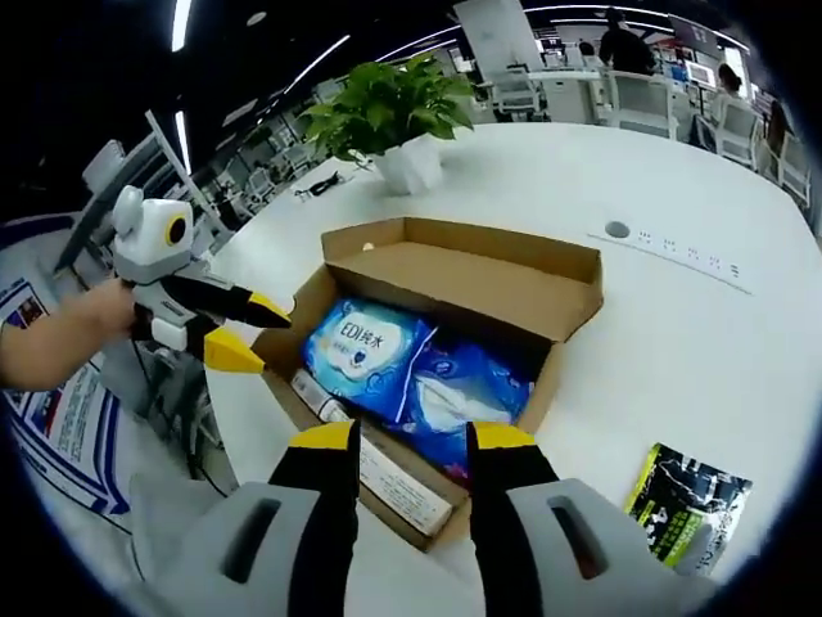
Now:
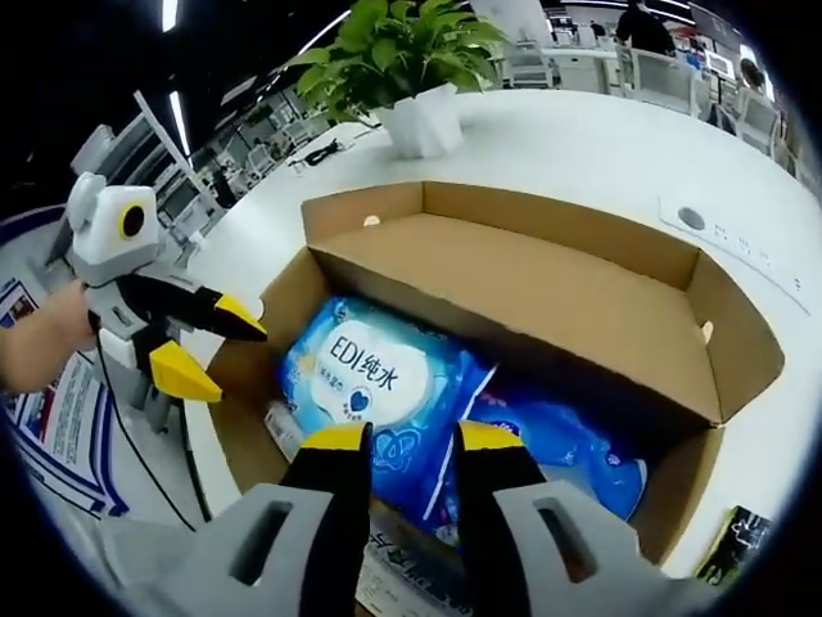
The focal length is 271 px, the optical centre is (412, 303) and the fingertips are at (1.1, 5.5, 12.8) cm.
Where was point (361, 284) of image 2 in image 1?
[362, 288]
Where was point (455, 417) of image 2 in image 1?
[412, 356]
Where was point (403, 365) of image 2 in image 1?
[387, 334]
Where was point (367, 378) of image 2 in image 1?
[365, 343]
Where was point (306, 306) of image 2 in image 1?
[323, 305]
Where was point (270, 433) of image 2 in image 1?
[295, 390]
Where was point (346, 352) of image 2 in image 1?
[351, 331]
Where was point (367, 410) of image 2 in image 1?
[364, 361]
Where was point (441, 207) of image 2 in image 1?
[418, 237]
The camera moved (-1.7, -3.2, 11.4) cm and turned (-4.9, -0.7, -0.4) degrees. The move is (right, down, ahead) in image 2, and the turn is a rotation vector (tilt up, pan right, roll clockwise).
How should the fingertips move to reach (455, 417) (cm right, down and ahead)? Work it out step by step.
In image 1: (412, 356)
Lens distortion: too large to triangulate
Depth ≈ 12.8 cm
Right of the camera ≈ 2.2 cm
Down from the camera ≈ 5.8 cm
From the fingertips = (right, down, depth) - fingertips = (2.2, 5.8, 12.8) - (1.1, 5.5, 12.8) = (1.1, 0.3, 0.0) cm
Between the fingers? yes
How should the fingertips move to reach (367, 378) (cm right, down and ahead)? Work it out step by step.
In image 1: (365, 343)
Lens distortion: small
Corrected for the turn = (365, 343) rotated by (4.9, 0.7, 0.4) degrees = (369, 319)
Parallax in y = 319 - 378 = -59 px
Pixels from centre = 319 - 303 = 16 px
Depth = (focal length · move down - pixels from centre · move ahead) / parallax = (271 · (-3.2) - 16 · 11.4) / (-59) = (-867.2 - 182.4) / (-59) = -1049.6 / (-59) = 17.8 cm
Right of the camera ≈ -3.0 cm
Down from the camera ≈ 5.1 cm
From the fingertips = (right, down, depth) - fingertips = (-3.0, 5.1, 17.8) - (1.1, 5.5, 12.8) = (-4.1, -0.4, 5.0) cm
Between the fingers? no
